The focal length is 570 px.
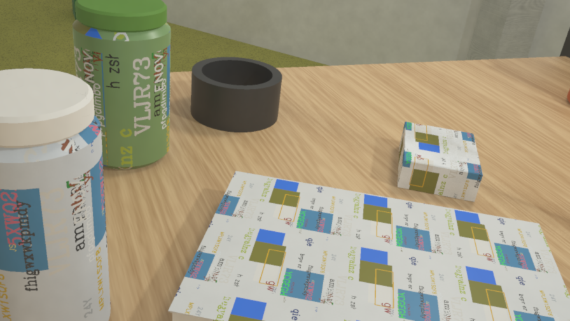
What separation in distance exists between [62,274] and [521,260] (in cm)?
30.0

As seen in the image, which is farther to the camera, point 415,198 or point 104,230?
point 415,198

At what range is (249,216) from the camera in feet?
1.342

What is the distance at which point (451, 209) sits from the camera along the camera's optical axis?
44.7 cm

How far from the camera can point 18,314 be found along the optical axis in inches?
11.38

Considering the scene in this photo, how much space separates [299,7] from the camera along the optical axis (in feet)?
9.157

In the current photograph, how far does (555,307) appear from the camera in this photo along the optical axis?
1.173 ft

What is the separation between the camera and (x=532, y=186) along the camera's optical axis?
1.815 ft

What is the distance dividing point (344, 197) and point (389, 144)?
17.3 cm

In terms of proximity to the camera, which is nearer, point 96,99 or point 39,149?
point 39,149

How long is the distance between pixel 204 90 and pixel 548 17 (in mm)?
2136

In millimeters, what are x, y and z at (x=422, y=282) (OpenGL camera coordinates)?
(89, -78, -366)

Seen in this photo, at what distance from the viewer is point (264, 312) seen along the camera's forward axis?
1.072 feet

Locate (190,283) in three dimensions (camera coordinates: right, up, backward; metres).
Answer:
(-0.057, -0.074, -0.341)

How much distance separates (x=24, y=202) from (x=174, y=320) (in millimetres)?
113

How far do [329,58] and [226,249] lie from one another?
99.45 inches

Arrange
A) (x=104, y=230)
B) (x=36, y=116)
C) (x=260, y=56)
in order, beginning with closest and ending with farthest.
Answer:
(x=36, y=116) < (x=104, y=230) < (x=260, y=56)

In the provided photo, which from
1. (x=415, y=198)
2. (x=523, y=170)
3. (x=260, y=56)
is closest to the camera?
(x=415, y=198)

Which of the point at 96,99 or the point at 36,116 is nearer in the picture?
the point at 36,116

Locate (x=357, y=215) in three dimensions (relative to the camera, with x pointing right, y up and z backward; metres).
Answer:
(0.055, -0.041, -0.426)

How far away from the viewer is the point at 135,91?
1.517ft

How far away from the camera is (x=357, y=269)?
37.0 cm

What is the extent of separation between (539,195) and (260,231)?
29.7 cm
